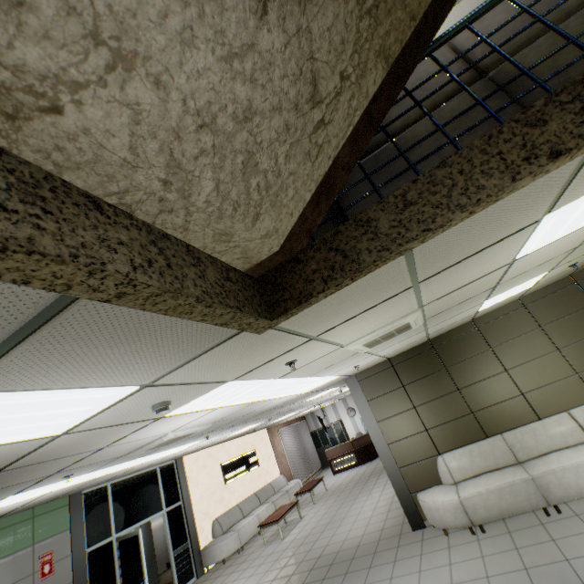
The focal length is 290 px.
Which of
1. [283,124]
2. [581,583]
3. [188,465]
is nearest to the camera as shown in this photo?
[283,124]

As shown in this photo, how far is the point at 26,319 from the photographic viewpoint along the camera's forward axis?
1019mm

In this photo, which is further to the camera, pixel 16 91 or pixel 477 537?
pixel 477 537

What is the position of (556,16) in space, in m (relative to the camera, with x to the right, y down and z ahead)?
(1.59, -1.65, 1.75)

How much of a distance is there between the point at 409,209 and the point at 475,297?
329 cm

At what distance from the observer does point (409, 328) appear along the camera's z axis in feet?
12.8

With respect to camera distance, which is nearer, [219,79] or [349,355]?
[219,79]

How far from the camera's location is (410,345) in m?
6.34

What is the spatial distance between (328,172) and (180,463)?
1133cm

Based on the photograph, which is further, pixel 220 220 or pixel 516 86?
pixel 516 86

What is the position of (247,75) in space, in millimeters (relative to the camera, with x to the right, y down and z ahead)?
(-153, -749, 1010)

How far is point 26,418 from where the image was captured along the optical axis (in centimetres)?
181

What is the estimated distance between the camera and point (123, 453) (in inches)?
180

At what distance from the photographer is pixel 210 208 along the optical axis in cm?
118

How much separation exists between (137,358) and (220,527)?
1116 cm

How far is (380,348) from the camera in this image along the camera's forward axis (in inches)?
195

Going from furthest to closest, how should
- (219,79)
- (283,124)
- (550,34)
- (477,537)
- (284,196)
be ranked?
(477,537) → (550,34) → (284,196) → (283,124) → (219,79)

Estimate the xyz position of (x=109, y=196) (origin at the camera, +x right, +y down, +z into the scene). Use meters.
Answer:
(-0.61, -0.32, 0.97)

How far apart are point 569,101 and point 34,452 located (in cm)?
432

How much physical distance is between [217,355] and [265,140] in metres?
1.48

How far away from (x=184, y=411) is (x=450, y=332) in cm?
584

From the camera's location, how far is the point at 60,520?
6730 millimetres

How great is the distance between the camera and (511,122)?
137 centimetres
